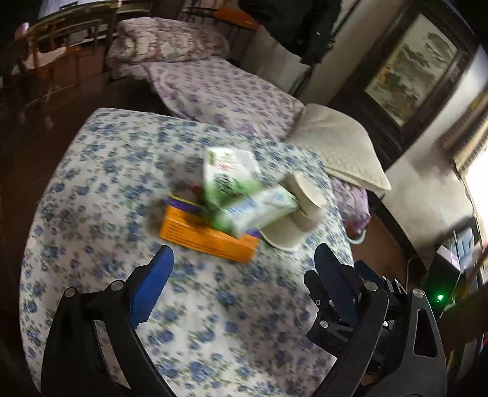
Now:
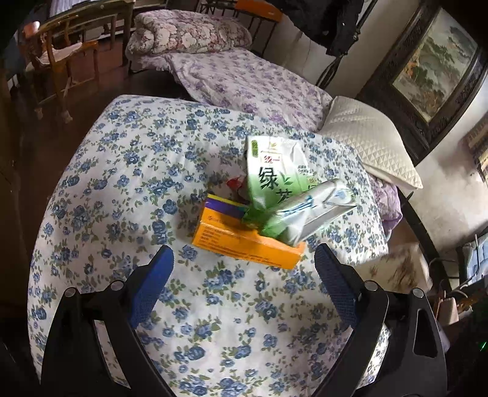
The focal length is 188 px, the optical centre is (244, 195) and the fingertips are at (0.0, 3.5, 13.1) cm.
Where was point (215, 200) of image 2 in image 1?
[179, 201]
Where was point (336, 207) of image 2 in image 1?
[276, 208]
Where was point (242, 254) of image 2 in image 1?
[202, 247]
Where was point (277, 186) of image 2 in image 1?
[231, 190]
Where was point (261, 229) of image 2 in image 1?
[215, 226]
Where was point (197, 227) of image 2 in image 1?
[162, 224]
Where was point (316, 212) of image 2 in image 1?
[259, 212]
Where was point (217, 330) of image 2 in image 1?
[183, 316]
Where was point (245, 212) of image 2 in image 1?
[202, 211]
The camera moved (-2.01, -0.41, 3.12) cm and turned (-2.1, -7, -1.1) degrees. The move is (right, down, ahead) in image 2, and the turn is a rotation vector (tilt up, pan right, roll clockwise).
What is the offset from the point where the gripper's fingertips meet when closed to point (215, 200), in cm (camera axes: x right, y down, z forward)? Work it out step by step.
In image 1: (179, 201)
Lens distortion: too large to triangulate
Depth ≈ 14.8 cm
Right of the camera = (x - centre x) × depth / focal length = (215 - 244) × 14.8 / 188 = -2.3 cm
Down from the camera = (y - centre y) × depth / focal length = (200 - 195) × 14.8 / 188 = 0.4 cm
From the fingertips = (right, down, depth) - fingertips = (-2.3, 0.4, 14.8) - (0.0, 3.5, 13.1) = (-2.3, -3.1, 1.7) cm
Between the fingers? no
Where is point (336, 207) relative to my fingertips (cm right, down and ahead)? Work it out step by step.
In image 1: (276, 208)
Lens distortion: too large to triangulate
Depth ≈ 11.6 cm
Right of the camera ≈ 6.2 cm
Down from the camera ≈ 0.8 cm
From the fingertips = (right, down, depth) - fingertips = (6.2, 0.8, 11.6) - (0.0, 3.5, 13.1) = (6.2, -2.7, -1.5) cm
Between the fingers? no
